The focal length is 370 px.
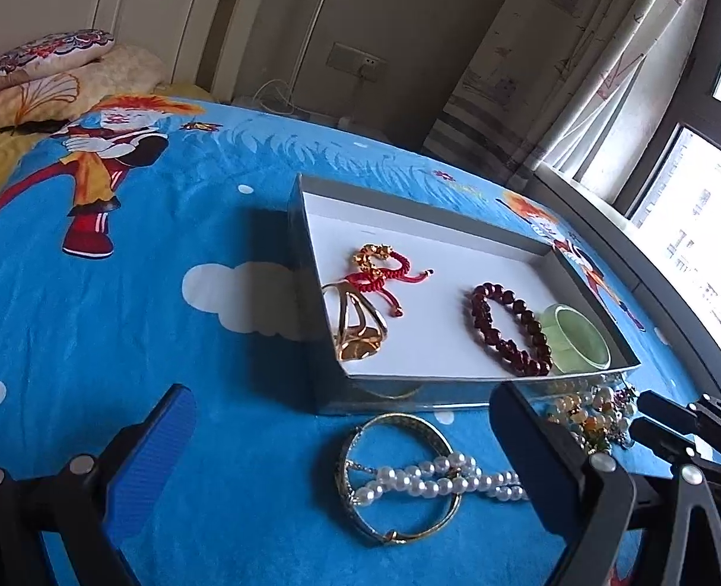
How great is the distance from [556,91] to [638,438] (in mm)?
797

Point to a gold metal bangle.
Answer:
(399, 481)

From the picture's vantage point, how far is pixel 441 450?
0.531 ft

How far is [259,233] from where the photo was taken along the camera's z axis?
0.775 ft

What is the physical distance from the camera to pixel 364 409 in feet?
0.52

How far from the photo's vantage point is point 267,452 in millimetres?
134

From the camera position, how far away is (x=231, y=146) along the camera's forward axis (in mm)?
322

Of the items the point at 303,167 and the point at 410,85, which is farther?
the point at 410,85

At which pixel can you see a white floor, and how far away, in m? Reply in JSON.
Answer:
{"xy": [463, 338], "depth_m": 0.231}

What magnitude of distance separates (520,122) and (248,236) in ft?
2.86

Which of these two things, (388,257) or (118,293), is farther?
(388,257)

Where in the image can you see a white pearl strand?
(440,481)

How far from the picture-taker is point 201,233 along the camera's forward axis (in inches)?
8.43

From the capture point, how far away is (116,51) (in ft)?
2.17

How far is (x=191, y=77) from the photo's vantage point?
2.929 ft

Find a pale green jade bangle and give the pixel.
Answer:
(579, 345)

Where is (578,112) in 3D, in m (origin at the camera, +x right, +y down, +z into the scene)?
(0.483, -0.389, 0.628)

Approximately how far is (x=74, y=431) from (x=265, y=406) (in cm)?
8.3

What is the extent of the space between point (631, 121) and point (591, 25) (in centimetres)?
30.8

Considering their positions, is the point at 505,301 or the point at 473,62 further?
the point at 473,62

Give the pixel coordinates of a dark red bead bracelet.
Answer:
(508, 328)

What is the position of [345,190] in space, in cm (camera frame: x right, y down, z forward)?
(-1.1, -7.7, 27.1)

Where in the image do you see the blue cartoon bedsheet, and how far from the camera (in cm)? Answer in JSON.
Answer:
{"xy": [107, 341], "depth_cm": 13.5}
